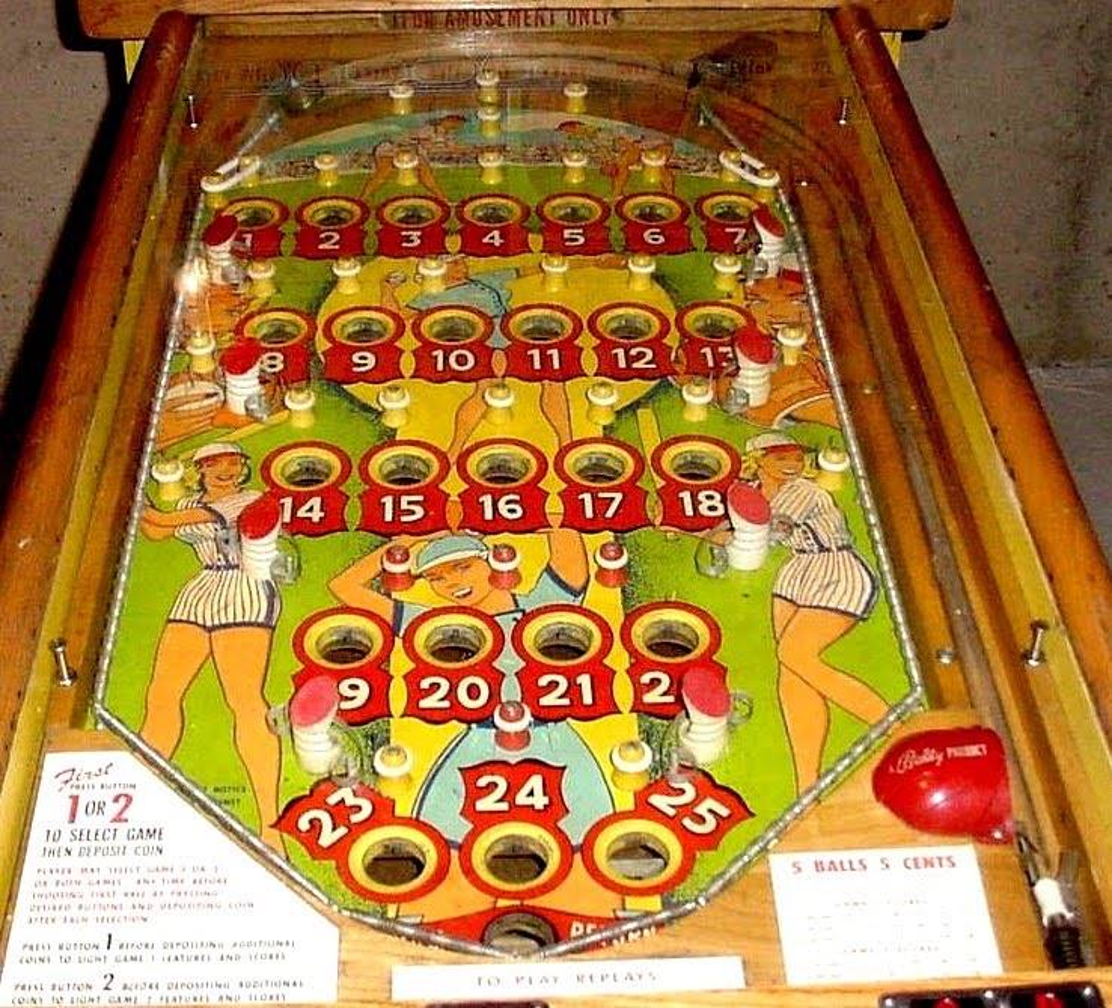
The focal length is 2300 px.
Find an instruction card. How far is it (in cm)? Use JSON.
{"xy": [882, 915], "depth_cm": 115.5}
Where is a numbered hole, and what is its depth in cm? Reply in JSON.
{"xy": [398, 862], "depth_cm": 123.6}
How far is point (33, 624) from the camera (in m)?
1.225
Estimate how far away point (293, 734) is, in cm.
125.3
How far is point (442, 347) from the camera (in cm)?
158.1
